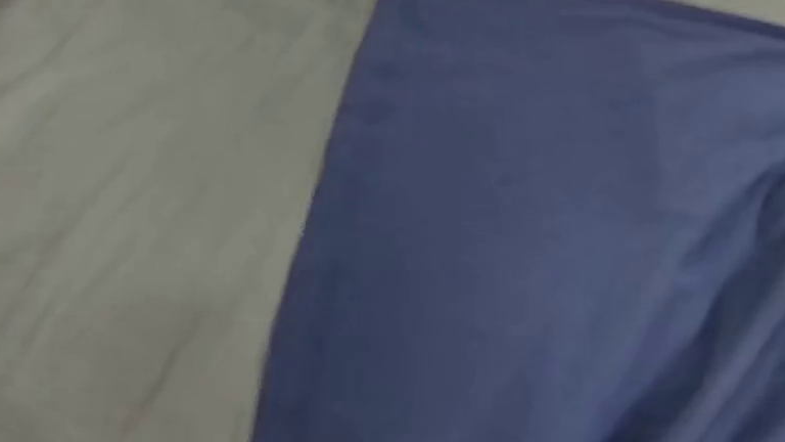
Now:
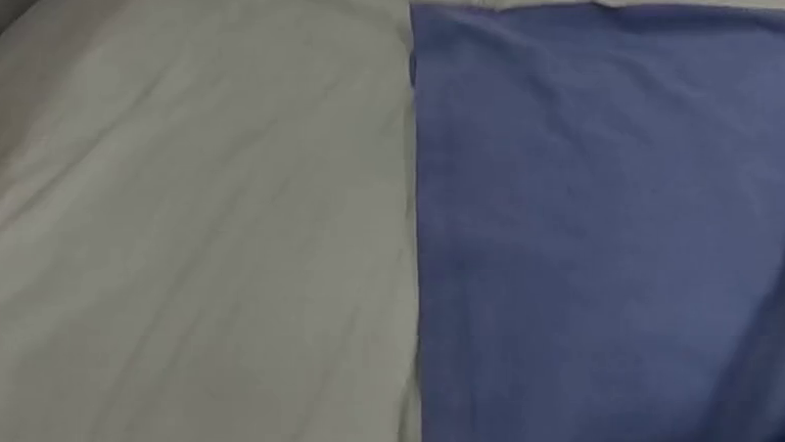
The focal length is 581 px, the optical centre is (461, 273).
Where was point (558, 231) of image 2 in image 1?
[439, 219]
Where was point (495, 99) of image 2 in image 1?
[405, 68]
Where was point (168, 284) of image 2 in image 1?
[42, 247]
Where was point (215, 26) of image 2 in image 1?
out of view
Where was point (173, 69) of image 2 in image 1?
[94, 17]
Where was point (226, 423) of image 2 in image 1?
[71, 398]
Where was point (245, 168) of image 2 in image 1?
[137, 127]
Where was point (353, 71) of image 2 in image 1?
[266, 28]
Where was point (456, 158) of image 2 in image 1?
[348, 129]
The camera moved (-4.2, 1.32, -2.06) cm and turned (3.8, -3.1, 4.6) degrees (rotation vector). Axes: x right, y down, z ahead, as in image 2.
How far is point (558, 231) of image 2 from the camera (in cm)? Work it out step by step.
In image 1: (439, 219)
Lens distortion: small
Without the rotation = (439, 219) rotated by (-3.8, 3.1, -4.6) degrees = (468, 258)
Parallax in x = 468 - 558 = -90 px
Pixels from centre = 468 - 461 = 7 px
Depth = (focal length * move right - pixels from centre * move ahead) / parallax = (581 * (-4.2) - 7 * (-2.06)) / (-90) = (-2440.2 - (-14.42)) / (-90) = -2425.78 / (-90) = 27.0 cm
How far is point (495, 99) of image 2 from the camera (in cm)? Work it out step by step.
In image 1: (405, 68)
Lens distortion: too large to triangulate
Depth by eye ≈ 33.5 cm
